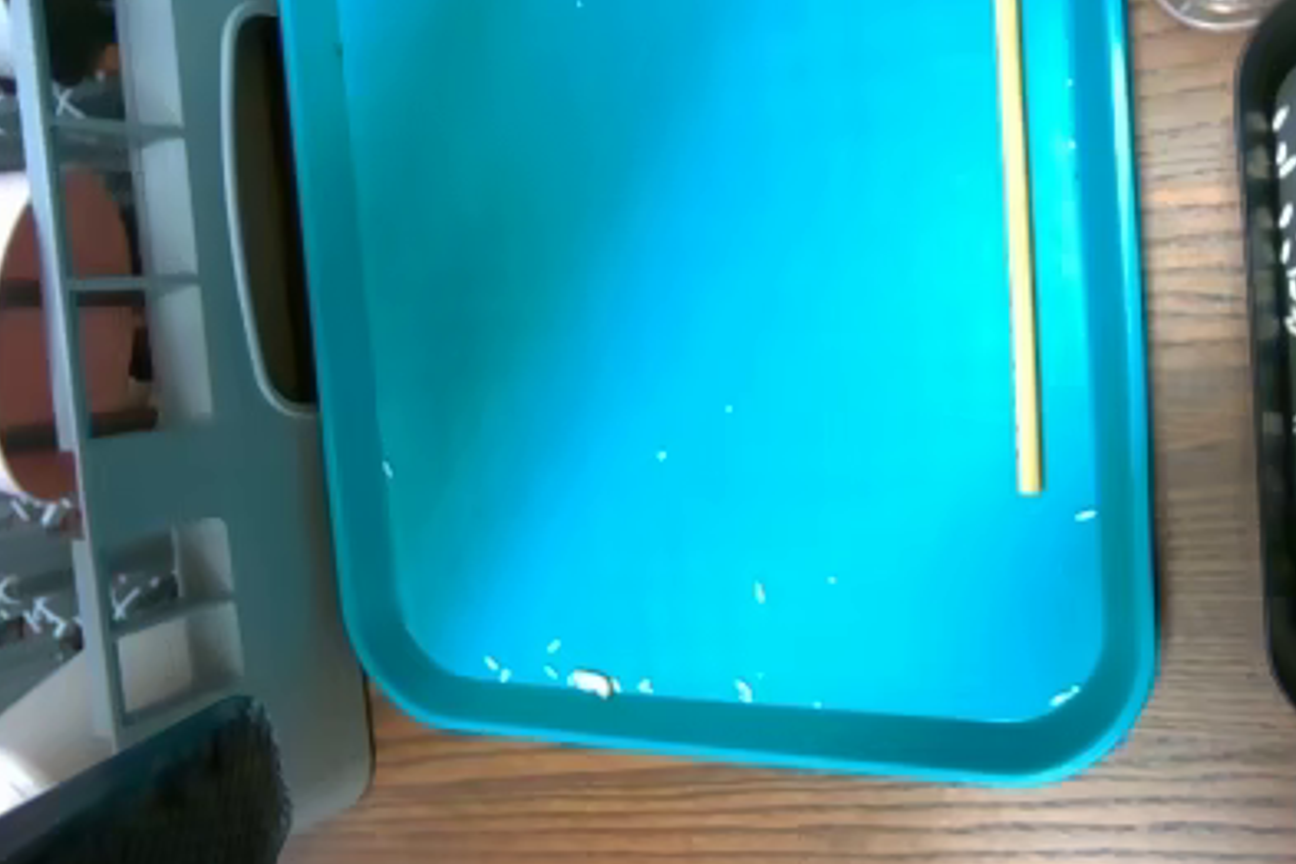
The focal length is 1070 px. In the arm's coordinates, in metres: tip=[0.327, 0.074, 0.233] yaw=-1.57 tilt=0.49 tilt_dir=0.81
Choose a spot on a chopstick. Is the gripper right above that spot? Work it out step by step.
Chopstick: at (1030, 436)
Going straight down, the gripper lands at: (1086, 415)
Error right in the image: about -0.016 m
Error up in the image: about -0.008 m
Image right, in the arm's axes = (cos(yaw), sin(yaw)) = (cos(-1.57), sin(-1.57)) = (0.001, -1.000)
Image up, in the arm's axes = (-sin(yaw), cos(yaw)) = (1.000, 0.001)
Move = error right * image right + error up * image up = -0.016 * (0.001, -1.000) + (-0.008) * (1.000, 0.001) = (-0.008, 0.016) m
New position = tip + move = (0.327, 0.074) + (-0.008, 0.016) = (0.319, 0.090) m
Distance to move = sqrt((-0.008)^2 + 0.016^2) = 0.018 m
Lined up (within 0.02 m)? 0.018 < 0.02, so yes
